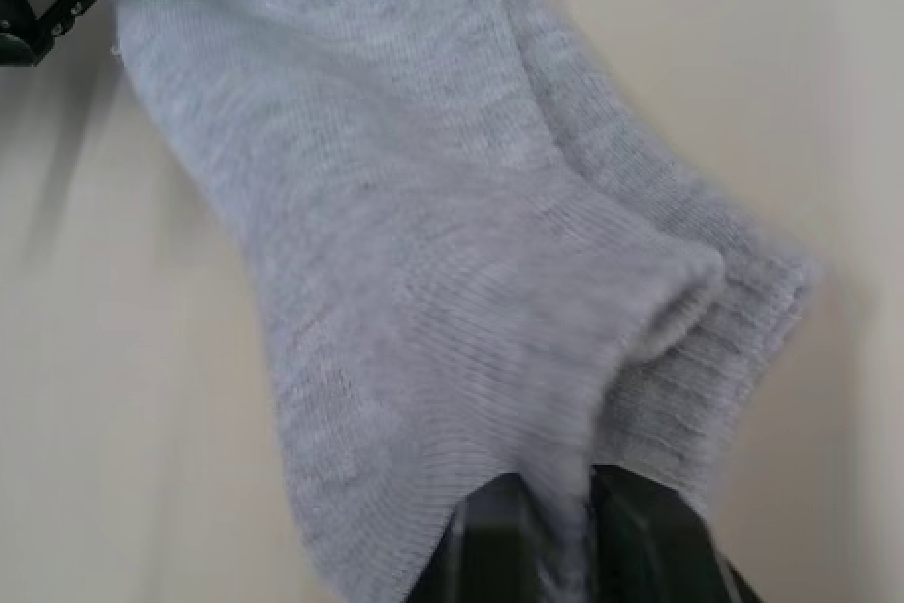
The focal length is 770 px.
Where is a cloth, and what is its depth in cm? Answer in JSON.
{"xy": [503, 286], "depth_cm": 10.9}
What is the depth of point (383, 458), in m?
0.12
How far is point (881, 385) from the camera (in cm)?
11.2
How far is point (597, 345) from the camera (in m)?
0.10
